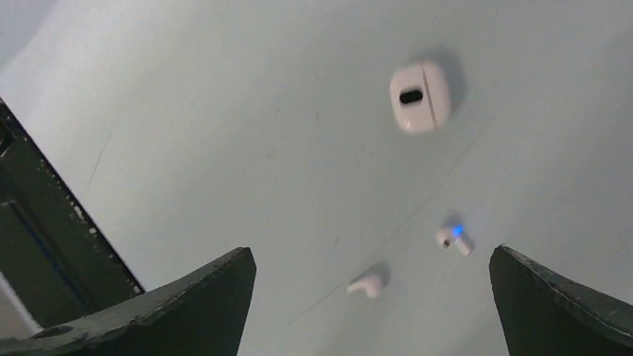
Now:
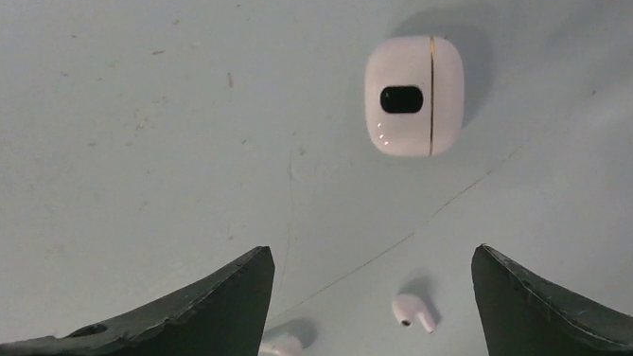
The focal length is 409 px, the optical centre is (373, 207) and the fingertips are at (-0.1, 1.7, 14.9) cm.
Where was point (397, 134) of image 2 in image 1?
[413, 118]
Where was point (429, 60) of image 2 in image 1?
[422, 72]
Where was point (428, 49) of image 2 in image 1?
[421, 68]
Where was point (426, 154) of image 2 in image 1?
[433, 128]
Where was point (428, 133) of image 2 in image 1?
[430, 114]
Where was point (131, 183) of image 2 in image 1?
[265, 190]
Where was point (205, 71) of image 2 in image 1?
[303, 115]
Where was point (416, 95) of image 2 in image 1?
[418, 93]
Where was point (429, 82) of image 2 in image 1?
[424, 84]
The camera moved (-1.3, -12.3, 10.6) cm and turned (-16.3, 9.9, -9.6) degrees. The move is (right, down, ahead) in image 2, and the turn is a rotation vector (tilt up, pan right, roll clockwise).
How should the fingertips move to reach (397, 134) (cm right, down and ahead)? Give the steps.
Same point in image 1: (413, 118)
Lens distortion: small
Corrected for the turn = (413, 118) rotated by (16.3, -9.9, 9.6) degrees = (369, -12)
Parallax in y = -12 - 134 = -146 px
Pixels from centre = -12 - 207 = -219 px
Depth = (focal length × move down - pixels from centre × move ahead) / parallax = (409 × (-12.3) - (-219) × 10.6) / (-146) = (-5030.7 - (-2321.4)) / (-146) = -2709.3 / (-146) = 18.6 cm
Right of the camera = (x - centre x) × depth / focal length = (397 - 373) × 18.6 / 409 = 1.1 cm
Down from the camera = (y - centre y) × depth / focal length = (134 - 207) × 18.6 / 409 = -3.3 cm
From the fingertips = (right, down, depth) - fingertips = (1.1, -3.3, 18.6) - (-0.1, 1.7, 14.9) = (1.2, -5.0, 3.7) cm
Between the fingers? no
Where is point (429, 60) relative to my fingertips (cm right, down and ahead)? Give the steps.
Same point in image 1: (422, 72)
Lens distortion: small
Corrected for the turn = (422, 72) rotated by (16.3, -9.9, 9.6) degrees = (388, -66)
Parallax in y = -66 - 60 = -126 px
Pixels from centre = -66 - 207 = -273 px
Depth = (focal length × move down - pixels from centre × move ahead) / parallax = (409 × (-12.3) - (-273) × 10.6) / (-126) = (-5030.7 - (-2893.8)) / (-126) = -2136.9 / (-126) = 17.0 cm
Right of the camera = (x - centre x) × depth / focal length = (429 - 373) × 17.0 / 409 = 2.3 cm
Down from the camera = (y - centre y) × depth / focal length = (60 - 207) × 17.0 / 409 = -6.1 cm
From the fingertips = (right, down, depth) - fingertips = (2.3, -6.1, 17.0) - (-0.1, 1.7, 14.9) = (2.4, -7.8, 2.1) cm
Between the fingers? no
